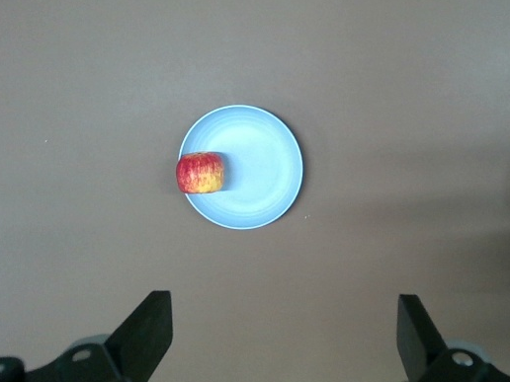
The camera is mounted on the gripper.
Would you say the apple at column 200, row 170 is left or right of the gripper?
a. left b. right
a
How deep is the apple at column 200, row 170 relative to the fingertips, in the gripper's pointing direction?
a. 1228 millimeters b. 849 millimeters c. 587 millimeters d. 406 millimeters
d
